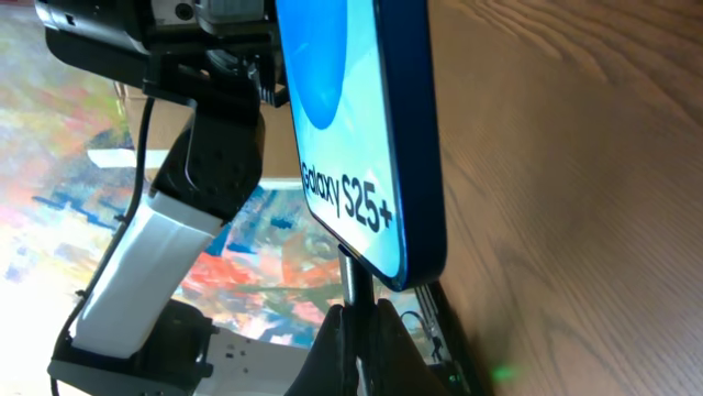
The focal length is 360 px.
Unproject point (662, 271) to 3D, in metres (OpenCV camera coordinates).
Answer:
(0.215, 0.051, 0.241)

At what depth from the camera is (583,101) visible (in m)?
0.305

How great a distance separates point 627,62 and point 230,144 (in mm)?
296

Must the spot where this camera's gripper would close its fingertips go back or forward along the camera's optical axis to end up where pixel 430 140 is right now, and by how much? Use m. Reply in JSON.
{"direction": "back", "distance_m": 0.045}

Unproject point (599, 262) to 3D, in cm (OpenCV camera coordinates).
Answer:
(20.6, 5.4, 29.1)

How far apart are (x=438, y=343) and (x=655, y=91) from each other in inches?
16.21

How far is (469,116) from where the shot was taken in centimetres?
49.6

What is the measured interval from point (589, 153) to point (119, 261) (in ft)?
1.263

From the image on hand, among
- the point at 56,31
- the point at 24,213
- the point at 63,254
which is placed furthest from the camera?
the point at 63,254

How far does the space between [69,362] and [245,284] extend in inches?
35.14

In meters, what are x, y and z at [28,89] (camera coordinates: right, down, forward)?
(-0.674, -0.224, 0.744)

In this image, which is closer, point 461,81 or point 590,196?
point 590,196

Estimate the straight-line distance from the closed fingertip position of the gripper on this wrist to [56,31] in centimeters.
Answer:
21.5

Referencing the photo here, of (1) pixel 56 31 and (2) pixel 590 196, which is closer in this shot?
(1) pixel 56 31

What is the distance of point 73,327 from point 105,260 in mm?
62

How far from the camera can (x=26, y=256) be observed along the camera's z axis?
3.213 feet

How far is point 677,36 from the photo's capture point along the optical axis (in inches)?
9.19

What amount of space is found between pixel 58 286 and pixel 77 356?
1008 millimetres

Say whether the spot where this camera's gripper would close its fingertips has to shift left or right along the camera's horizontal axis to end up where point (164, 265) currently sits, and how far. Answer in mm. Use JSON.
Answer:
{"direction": "left", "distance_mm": 138}

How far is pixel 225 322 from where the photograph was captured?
1250 mm

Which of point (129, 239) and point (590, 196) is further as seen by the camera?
point (590, 196)

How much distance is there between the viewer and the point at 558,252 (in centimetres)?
33.5

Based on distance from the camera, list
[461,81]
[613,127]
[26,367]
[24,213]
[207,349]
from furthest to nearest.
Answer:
1. [26,367]
2. [24,213]
3. [461,81]
4. [207,349]
5. [613,127]

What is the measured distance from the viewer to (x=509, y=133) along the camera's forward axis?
0.409m

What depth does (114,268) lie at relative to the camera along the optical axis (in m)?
0.263

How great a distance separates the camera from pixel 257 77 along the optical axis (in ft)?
0.661

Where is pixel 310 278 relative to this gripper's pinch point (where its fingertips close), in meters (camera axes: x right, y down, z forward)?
(-0.124, 0.234, 1.072)
